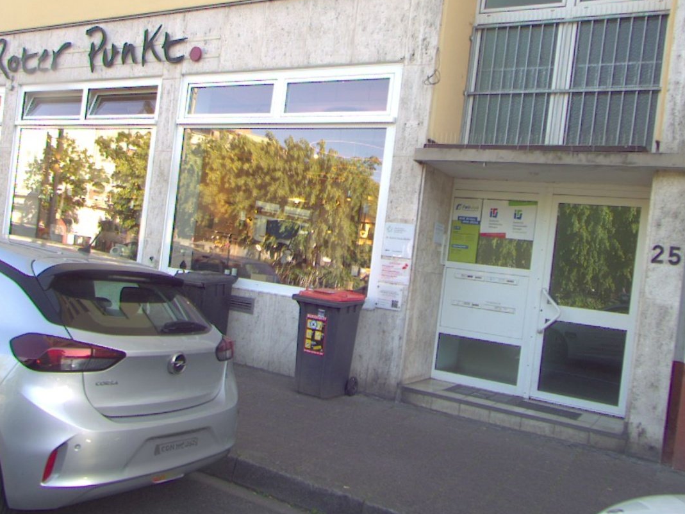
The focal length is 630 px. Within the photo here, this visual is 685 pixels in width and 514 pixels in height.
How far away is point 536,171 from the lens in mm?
6312

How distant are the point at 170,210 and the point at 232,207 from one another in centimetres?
668

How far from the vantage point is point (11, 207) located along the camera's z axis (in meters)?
10.1

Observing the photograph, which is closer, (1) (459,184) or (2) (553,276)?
(2) (553,276)

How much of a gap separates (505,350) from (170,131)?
17.0 feet

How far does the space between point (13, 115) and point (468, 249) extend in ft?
25.4

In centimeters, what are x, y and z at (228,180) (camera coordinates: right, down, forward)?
(-267, -172, 1480)

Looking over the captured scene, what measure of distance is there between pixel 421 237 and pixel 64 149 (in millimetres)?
14781

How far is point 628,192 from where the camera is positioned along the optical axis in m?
6.52

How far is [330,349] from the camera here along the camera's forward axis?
6324 mm

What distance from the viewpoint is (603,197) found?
6617 mm

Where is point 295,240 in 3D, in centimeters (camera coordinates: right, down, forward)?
(-230, -77, 3028)

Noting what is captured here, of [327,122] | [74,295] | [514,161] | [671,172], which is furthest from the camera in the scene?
[327,122]

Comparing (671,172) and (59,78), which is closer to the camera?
(671,172)

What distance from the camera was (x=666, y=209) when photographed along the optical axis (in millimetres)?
5525

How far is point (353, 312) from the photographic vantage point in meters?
6.79

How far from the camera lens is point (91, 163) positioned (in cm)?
2035

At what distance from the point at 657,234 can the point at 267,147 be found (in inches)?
412

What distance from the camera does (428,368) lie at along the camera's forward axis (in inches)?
285

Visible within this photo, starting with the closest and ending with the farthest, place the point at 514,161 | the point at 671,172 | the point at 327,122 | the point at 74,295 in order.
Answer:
the point at 74,295
the point at 671,172
the point at 514,161
the point at 327,122

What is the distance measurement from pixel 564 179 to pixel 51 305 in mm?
5172

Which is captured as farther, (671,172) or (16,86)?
(16,86)

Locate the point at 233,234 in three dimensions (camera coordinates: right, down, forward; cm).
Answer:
(-262, -51, 1513)
